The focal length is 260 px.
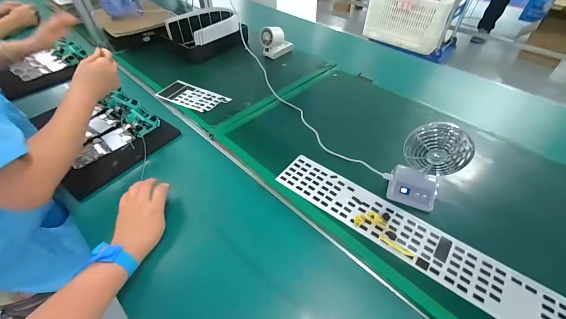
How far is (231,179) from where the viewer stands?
1.810 ft

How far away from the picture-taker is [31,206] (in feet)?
1.348

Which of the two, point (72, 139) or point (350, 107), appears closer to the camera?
point (72, 139)

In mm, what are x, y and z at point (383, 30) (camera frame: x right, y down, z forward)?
(879, -1119, 2274)

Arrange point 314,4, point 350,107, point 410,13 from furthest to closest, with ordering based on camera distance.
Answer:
point 314,4
point 410,13
point 350,107

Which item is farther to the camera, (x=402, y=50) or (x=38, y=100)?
(x=402, y=50)

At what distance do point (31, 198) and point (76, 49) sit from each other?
709 millimetres

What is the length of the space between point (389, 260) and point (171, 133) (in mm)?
539

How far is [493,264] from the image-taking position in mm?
412

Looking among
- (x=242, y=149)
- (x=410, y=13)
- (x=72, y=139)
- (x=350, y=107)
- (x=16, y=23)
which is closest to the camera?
(x=72, y=139)

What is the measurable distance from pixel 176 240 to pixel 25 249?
326 mm

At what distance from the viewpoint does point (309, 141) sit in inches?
24.03

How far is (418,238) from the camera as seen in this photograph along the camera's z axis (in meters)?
0.446

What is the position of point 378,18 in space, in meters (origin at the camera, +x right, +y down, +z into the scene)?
(0.813, -1.207, 2.234)

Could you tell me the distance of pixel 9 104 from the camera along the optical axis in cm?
50.4

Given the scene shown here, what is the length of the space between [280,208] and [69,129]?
1.301 feet

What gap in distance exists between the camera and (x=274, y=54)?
86.5 cm

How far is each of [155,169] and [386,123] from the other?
0.603m

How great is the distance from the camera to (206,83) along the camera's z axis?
96.3 cm

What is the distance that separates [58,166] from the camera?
0.425 metres

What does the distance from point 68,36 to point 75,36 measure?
18mm

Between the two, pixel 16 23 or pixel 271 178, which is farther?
pixel 16 23

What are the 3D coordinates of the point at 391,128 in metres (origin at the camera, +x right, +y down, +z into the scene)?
(0.300, -0.087, 0.723)
